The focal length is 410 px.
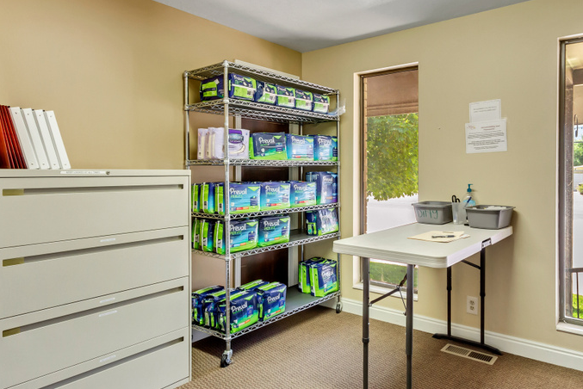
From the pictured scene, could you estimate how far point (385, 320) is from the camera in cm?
342

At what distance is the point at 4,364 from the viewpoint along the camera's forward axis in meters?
1.95

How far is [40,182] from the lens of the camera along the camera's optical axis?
2.02 m

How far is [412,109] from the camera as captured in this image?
3.29 metres

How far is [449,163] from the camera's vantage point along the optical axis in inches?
117

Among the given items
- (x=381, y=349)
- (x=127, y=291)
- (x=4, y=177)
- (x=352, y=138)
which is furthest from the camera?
(x=352, y=138)

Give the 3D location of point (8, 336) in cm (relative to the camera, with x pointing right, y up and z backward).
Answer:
(-118, -59, -196)

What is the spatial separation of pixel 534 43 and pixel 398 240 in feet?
5.39

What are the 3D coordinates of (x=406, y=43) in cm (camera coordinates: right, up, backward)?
(93, 122, -317)

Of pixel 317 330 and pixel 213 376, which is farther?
pixel 317 330

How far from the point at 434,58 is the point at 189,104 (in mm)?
1868

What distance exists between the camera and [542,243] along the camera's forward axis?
2577mm

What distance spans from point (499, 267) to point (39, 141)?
2.85 meters

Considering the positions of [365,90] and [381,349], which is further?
[365,90]

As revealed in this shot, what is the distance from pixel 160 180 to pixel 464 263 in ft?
6.96

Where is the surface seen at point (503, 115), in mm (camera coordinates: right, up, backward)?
(1474, 547, -2680)

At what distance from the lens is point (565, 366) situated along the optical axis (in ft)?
8.25

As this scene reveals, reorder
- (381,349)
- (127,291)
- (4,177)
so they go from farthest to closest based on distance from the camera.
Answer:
(381,349)
(127,291)
(4,177)

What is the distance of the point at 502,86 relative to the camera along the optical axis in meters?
2.67

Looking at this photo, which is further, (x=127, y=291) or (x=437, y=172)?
(x=437, y=172)

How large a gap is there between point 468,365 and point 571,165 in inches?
58.3

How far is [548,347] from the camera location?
8.49ft

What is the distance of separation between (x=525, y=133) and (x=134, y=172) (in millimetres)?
2428
